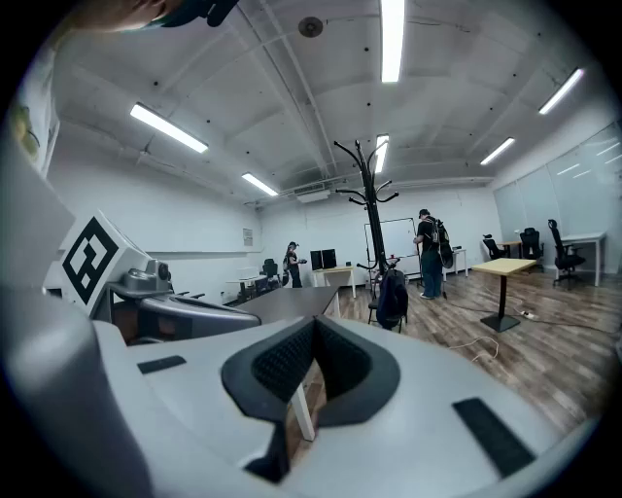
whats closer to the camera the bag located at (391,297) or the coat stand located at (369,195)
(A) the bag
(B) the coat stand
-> A
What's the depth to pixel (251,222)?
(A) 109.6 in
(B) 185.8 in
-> B
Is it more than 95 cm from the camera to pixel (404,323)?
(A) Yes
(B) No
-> A
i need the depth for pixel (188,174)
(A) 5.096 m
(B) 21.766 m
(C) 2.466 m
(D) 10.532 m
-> C
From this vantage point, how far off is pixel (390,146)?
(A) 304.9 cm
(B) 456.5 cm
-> A
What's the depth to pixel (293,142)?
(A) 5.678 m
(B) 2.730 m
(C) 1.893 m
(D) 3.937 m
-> B
